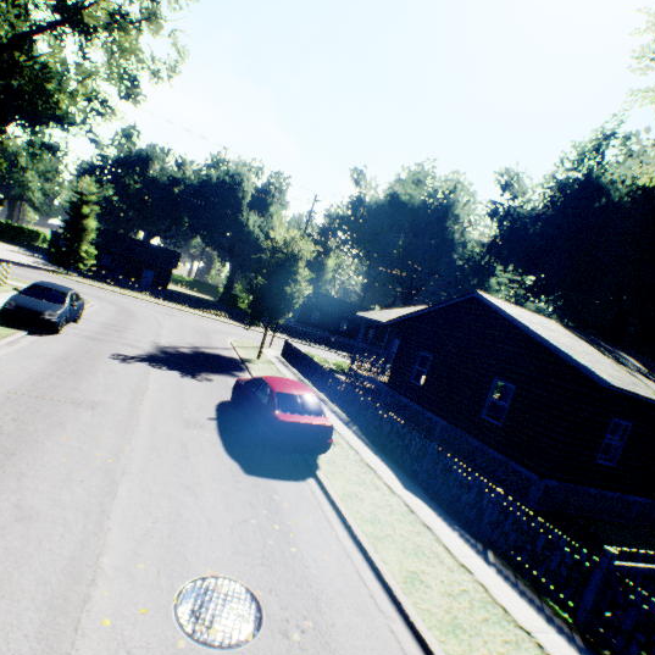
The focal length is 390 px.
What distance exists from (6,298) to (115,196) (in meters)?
64.4

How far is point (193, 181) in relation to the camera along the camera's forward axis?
6310 cm

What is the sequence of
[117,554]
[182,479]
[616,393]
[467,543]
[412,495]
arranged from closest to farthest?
1. [117,554]
2. [182,479]
3. [467,543]
4. [412,495]
5. [616,393]

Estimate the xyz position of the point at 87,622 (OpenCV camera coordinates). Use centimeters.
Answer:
(-263, 324, 399)

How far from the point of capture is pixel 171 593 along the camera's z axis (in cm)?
474

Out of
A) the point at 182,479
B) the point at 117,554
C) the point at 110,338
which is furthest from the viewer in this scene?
the point at 110,338

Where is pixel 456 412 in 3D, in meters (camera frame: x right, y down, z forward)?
(5.37, 3.62, 16.44)

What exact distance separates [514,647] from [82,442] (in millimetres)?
8382

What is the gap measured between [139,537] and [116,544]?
0.35 m

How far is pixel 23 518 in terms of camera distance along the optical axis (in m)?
5.13

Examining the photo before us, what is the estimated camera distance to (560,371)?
510 inches

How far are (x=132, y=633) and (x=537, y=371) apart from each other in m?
13.5

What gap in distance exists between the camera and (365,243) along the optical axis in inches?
3123

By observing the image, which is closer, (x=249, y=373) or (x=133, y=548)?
(x=133, y=548)

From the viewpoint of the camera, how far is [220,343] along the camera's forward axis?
82.5 ft

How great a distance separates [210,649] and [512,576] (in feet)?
20.9

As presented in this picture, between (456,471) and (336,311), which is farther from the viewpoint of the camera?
(336,311)

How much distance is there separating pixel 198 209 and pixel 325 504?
59.8m

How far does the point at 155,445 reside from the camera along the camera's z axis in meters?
8.48

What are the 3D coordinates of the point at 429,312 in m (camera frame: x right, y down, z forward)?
(5.09, -0.68, 19.89)

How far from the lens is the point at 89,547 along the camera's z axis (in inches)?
198

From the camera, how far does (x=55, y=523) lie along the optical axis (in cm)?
523

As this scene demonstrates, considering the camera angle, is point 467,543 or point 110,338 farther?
point 110,338
